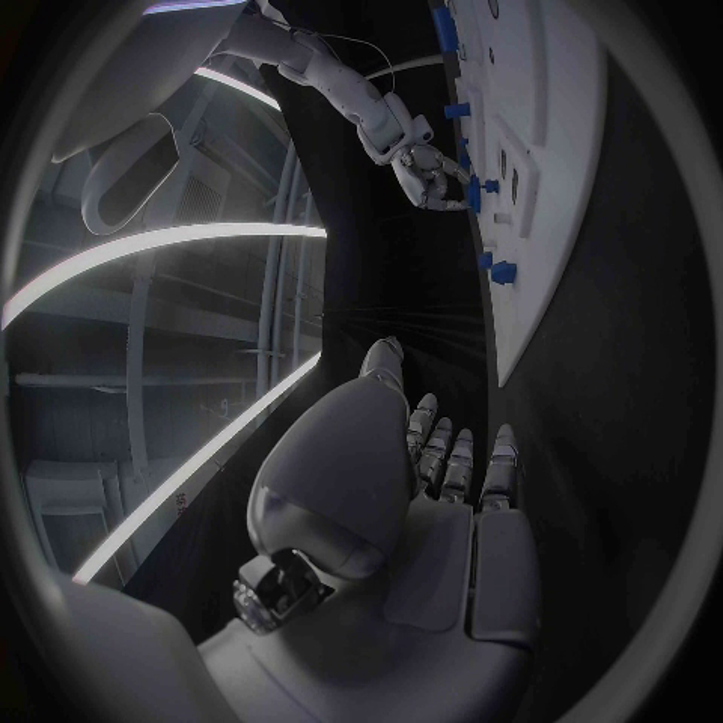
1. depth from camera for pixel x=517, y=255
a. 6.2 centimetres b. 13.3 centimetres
b
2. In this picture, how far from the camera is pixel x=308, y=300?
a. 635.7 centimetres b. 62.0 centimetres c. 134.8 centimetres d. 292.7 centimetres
d
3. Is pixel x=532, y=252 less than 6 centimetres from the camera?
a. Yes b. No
b
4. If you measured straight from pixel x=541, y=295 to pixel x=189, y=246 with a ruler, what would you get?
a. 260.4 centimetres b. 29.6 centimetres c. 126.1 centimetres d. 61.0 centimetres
a
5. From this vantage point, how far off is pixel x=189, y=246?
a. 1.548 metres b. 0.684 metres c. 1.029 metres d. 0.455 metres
a
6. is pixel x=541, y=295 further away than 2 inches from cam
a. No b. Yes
b
